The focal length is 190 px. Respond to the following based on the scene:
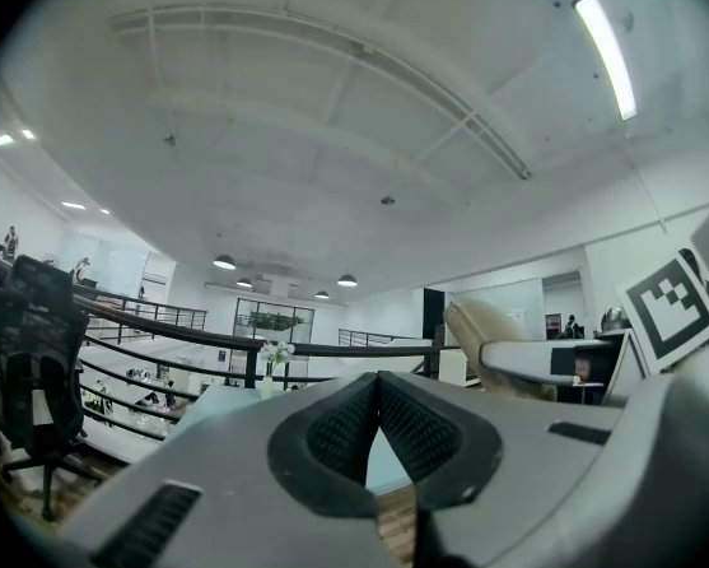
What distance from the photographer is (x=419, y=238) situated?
404.9 cm

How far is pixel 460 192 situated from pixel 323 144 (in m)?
2.398

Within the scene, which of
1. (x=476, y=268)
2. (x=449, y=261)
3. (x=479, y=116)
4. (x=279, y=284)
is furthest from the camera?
(x=279, y=284)

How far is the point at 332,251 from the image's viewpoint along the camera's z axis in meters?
5.302

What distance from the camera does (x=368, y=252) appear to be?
17.239 ft

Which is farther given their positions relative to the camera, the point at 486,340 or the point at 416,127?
the point at 416,127

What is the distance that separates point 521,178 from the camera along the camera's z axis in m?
2.052

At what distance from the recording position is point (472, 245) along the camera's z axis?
9.606ft

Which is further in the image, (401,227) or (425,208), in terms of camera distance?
(401,227)

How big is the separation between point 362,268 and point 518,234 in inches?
176.61

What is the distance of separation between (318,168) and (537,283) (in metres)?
4.935

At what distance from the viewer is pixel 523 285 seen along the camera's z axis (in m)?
3.418

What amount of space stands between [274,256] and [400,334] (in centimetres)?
441.2

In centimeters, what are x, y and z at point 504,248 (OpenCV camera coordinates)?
(227.9, -51.9, 240.8)

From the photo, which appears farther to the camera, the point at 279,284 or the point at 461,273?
the point at 279,284

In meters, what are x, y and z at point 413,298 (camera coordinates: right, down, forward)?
(1.534, 0.396, 4.909)

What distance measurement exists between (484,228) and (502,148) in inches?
53.86

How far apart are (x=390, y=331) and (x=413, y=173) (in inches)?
164.92

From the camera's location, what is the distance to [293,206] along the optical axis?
12.110 ft

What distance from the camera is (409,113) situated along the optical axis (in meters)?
1.777

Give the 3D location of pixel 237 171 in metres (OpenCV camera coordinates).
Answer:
(-2.073, -1.919, 2.803)

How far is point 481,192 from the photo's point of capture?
2.756m

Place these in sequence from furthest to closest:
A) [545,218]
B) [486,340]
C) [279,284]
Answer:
[279,284] → [545,218] → [486,340]
